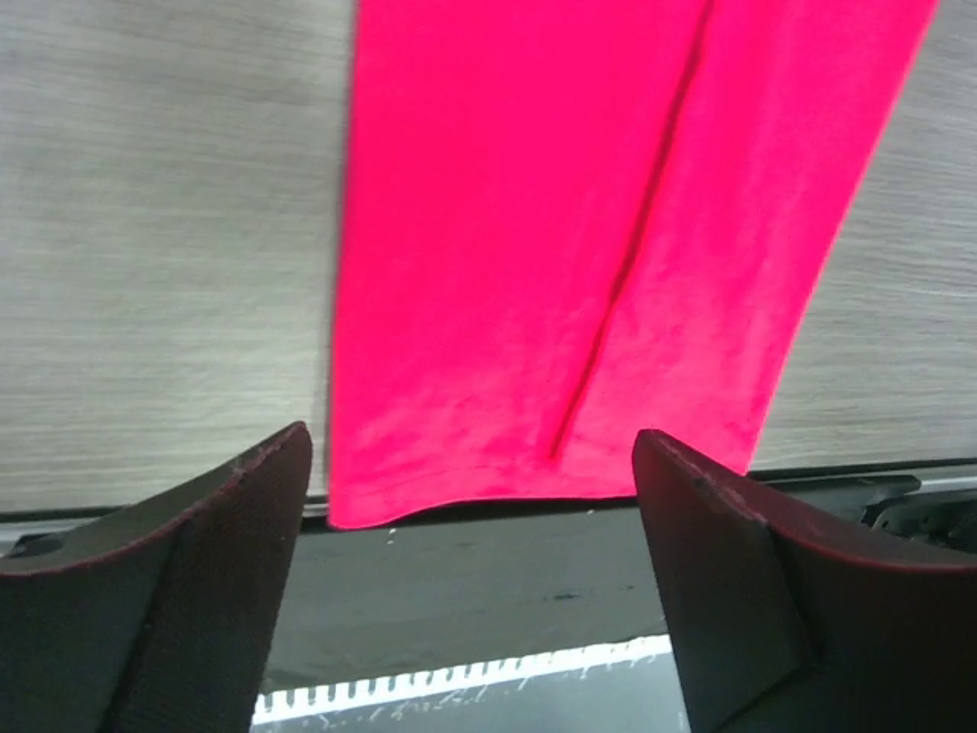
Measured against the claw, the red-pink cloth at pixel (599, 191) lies right.
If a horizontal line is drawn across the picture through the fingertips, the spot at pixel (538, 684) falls below it.
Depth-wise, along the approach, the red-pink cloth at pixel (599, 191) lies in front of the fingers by 12.7 cm.
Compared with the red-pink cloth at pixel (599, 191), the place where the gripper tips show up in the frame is lower.
